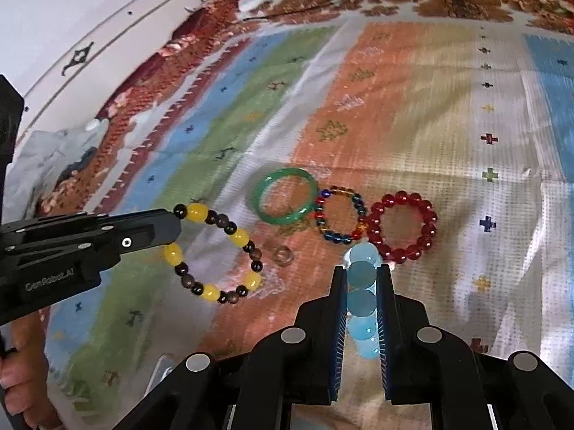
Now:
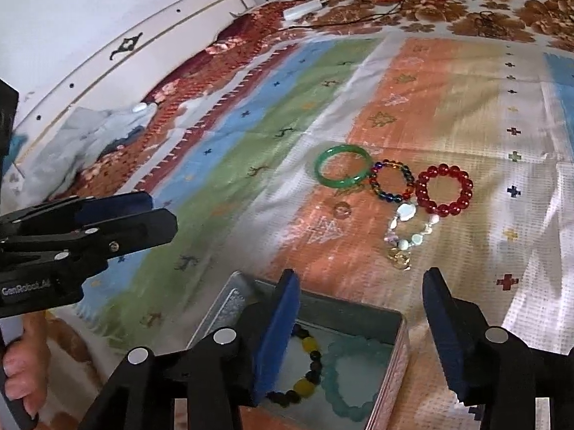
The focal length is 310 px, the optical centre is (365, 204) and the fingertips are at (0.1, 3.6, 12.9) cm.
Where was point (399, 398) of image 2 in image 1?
out of view
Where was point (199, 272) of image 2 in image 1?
[144, 331]
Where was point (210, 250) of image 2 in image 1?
[153, 306]
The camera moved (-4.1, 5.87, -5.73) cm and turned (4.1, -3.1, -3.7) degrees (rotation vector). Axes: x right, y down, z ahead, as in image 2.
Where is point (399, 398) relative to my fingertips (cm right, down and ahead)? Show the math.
In image 1: out of view, so can't triangulate
Estimated depth ~ 19.6 cm
Right of the camera ~ 2.5 cm
Down from the camera ~ 14.5 cm
Offset = (right, down, depth) - fingertips = (2.5, 14.5, 19.6) - (0.1, 3.6, 12.9) = (2.4, 10.9, 6.7) cm
Between the fingers? no
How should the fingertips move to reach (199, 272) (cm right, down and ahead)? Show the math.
In image 1: (144, 331)
Lens distortion: too large to triangulate
Estimated depth ~ 30.2 cm
Right of the camera ~ -18.5 cm
Down from the camera ~ 7.6 cm
Offset = (right, down, depth) - fingertips = (-18.5, 7.6, 30.2) - (0.1, 3.6, 12.9) = (-18.6, 4.0, 17.3) cm
Between the fingers? no
